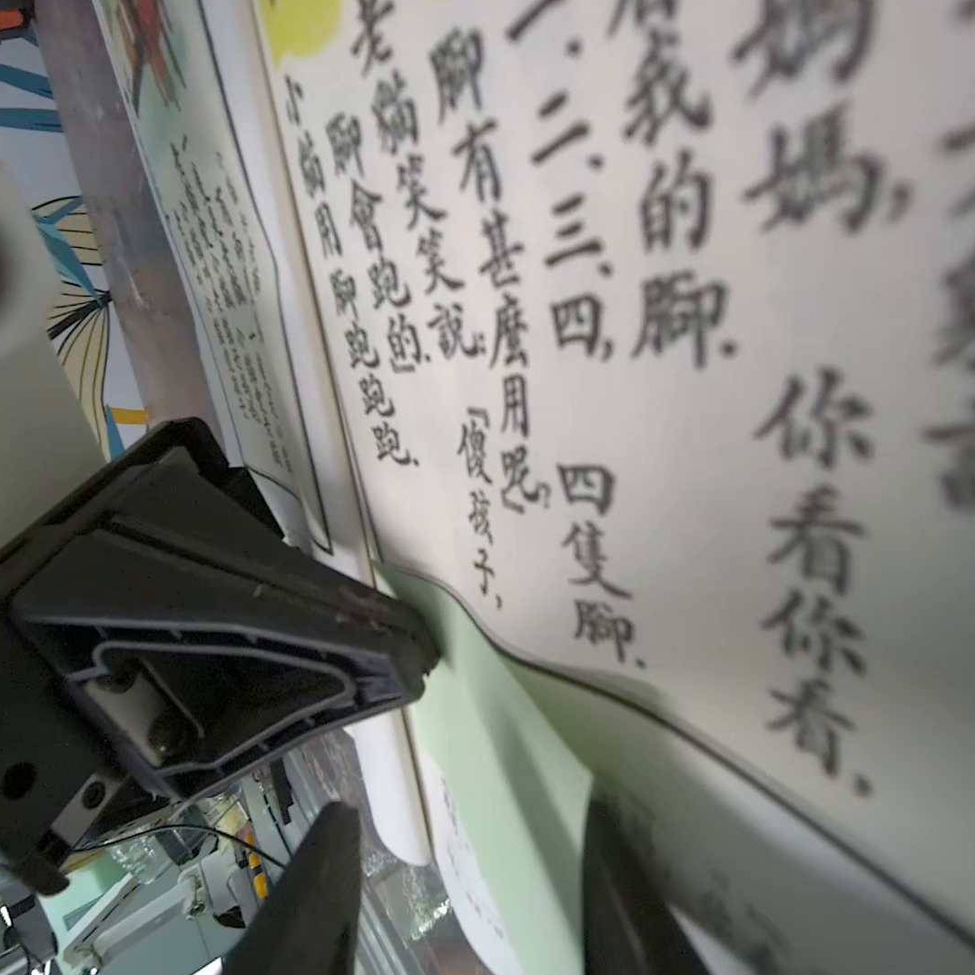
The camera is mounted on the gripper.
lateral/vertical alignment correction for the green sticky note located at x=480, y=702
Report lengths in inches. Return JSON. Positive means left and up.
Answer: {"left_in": -0.1, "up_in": 0.2}
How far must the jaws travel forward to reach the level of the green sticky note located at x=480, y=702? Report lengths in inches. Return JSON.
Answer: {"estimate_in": 0.8}
